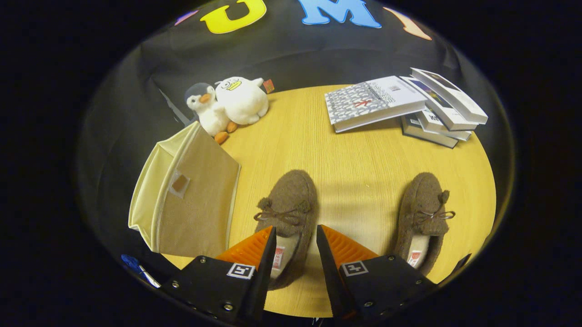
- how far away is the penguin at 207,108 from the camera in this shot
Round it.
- Approx. 0.36 metres
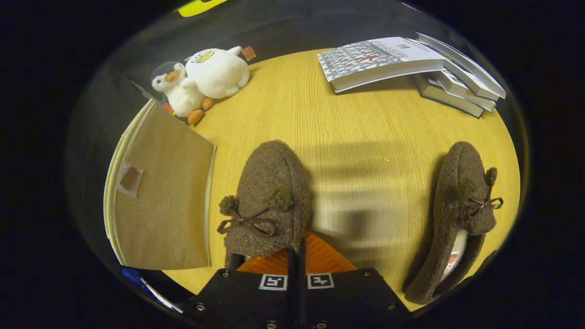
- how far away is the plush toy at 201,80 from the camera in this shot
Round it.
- Approx. 0.29 metres
